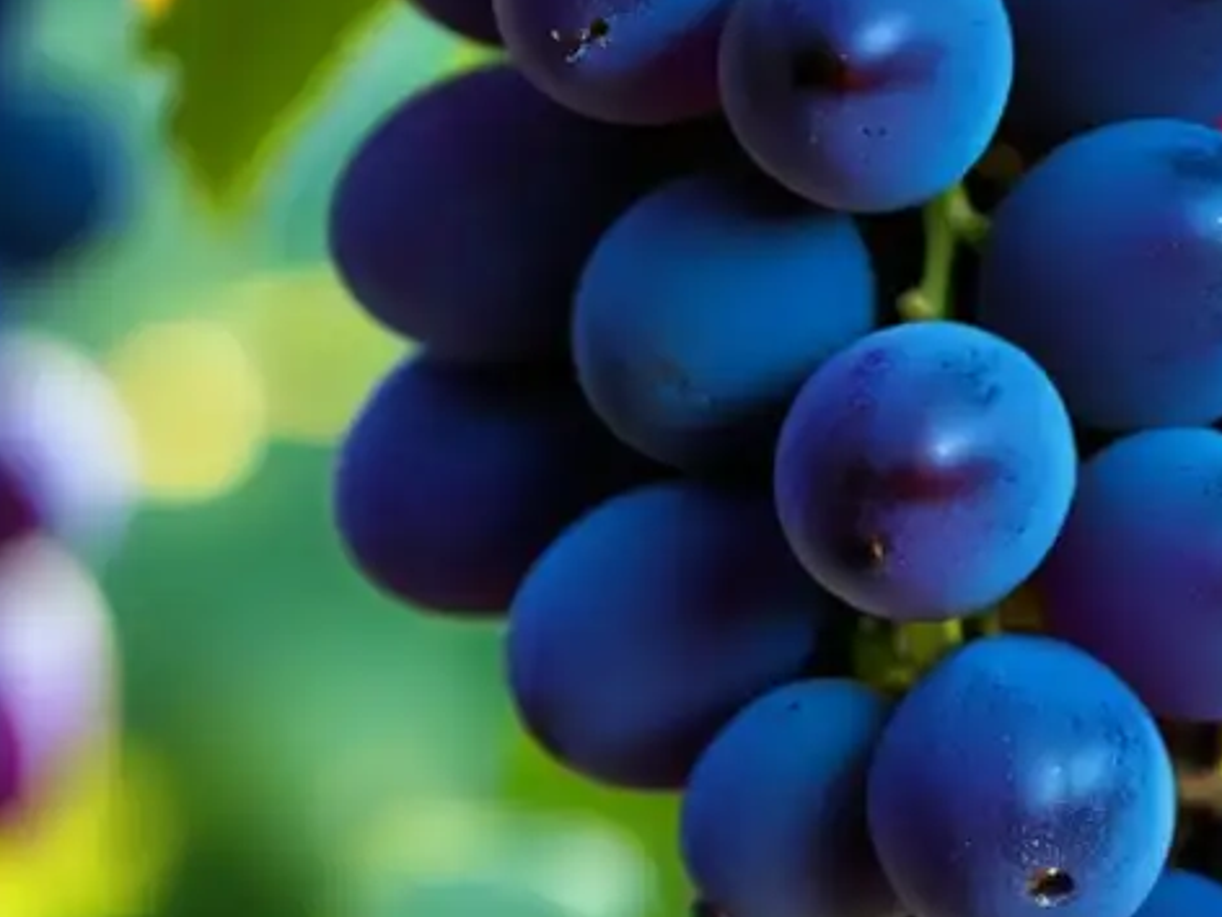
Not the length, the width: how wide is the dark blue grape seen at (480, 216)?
roughly 20 mm
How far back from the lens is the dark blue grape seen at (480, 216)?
roughly 308 mm
